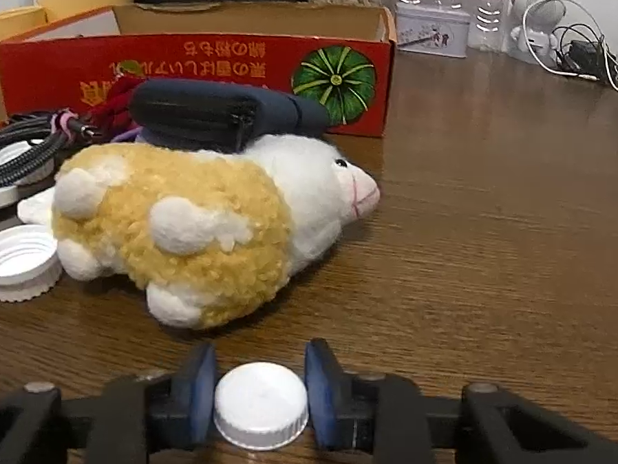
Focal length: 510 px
Question: If the red cardboard box at (329, 54) stays put, which way does the plush sheep at (211, 231) go to reach it, right or left?
Answer: Right.

Question: The red cardboard box at (329, 54) won't move. To reach it, does the plush sheep at (211, 231) go up or down in the image?
Answer: Up.

Question: Relative to the photo, should the white cap at (261, 405) be pushed down or up so it arrives at the plush sheep at (211, 231)?
Answer: Up.

Question: At a 0.04 m opening, is the plush sheep at (211, 231) narrow enough for the gripper fingers? (yes/no)
Answer: No.

Question: If the robot picked up the plush sheep at (211, 231) and carried it to the red cardboard box at (329, 54), would that object end up farther from the camera or closer to it than where it started?
Answer: Farther.

